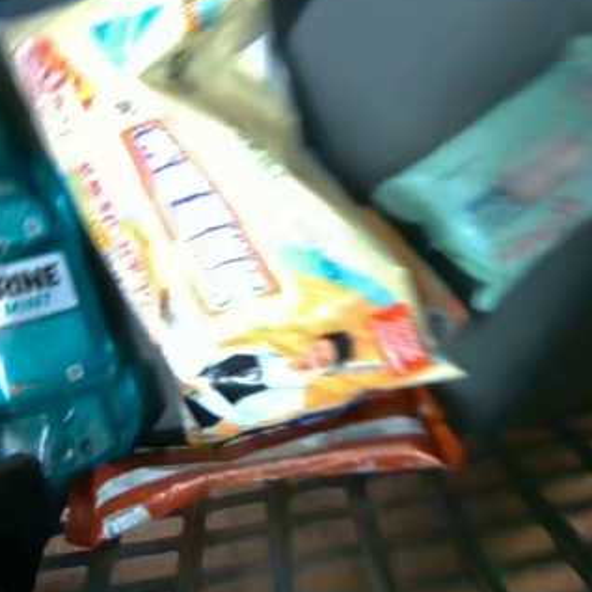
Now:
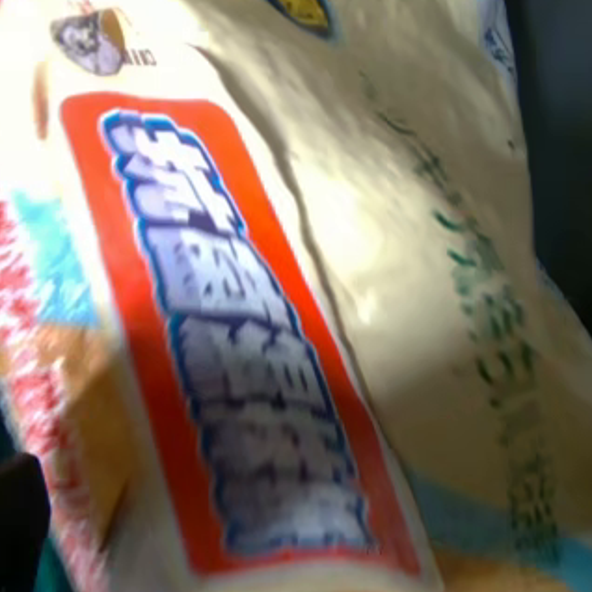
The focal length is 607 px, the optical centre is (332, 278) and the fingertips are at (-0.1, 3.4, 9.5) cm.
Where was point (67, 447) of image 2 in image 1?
[140, 271]
